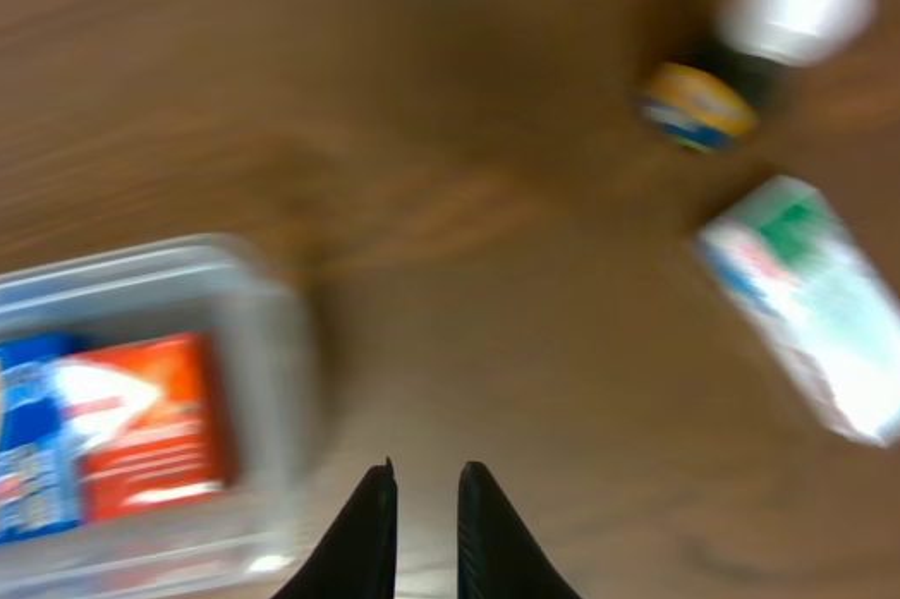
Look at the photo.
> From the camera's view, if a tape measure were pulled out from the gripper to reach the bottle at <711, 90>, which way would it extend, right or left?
right
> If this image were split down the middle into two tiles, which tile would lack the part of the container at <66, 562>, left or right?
right
